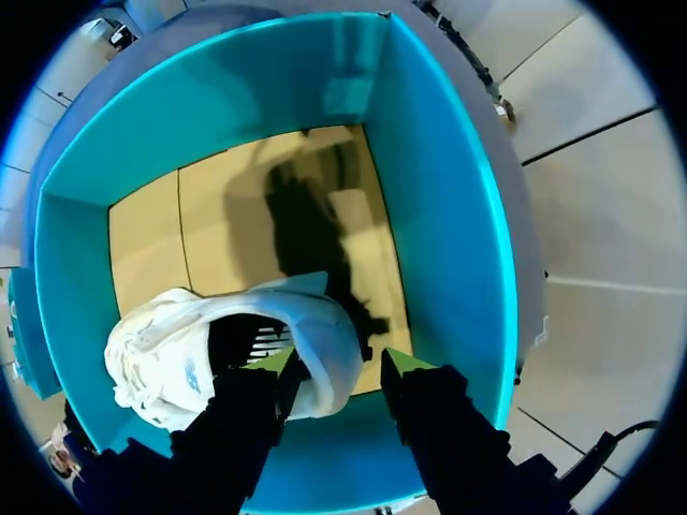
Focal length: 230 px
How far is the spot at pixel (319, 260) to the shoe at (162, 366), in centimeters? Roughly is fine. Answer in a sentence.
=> The distance of the spot at pixel (319, 260) from the shoe at (162, 366) is about 16cm.
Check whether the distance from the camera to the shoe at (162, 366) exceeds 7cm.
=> Yes.
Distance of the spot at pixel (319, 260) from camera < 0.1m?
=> No.
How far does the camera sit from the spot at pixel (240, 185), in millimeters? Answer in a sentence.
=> Along the camera's viewing axis, the spot at pixel (240, 185) is 202mm out.
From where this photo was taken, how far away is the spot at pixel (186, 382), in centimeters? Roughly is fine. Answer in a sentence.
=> From where the picture was taken, the spot at pixel (186, 382) is about 10cm away.
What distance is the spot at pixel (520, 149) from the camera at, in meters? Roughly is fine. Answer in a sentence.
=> Looking through the camera, the spot at pixel (520, 149) is about 0.81m away.
